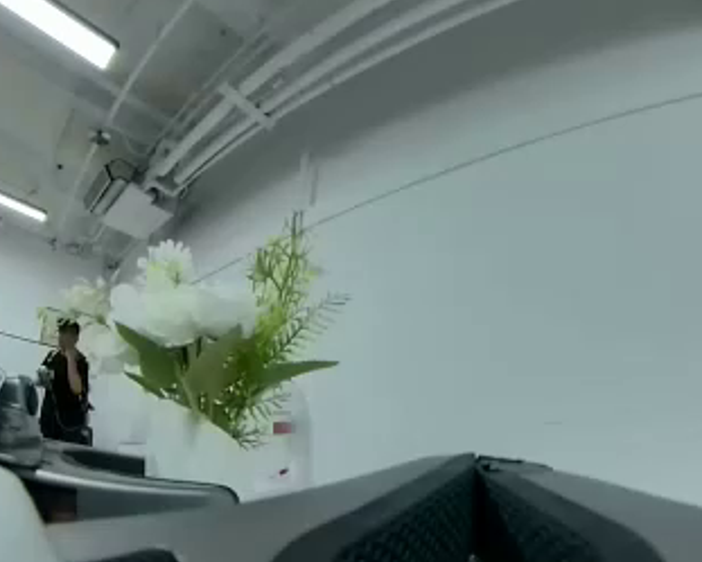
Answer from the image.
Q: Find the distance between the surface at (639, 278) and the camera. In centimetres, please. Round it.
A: 88
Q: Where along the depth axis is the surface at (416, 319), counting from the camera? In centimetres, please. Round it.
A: 150
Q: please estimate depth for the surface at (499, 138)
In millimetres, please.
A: 1465
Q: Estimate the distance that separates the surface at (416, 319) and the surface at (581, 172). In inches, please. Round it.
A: 38
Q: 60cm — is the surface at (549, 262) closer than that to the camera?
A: No
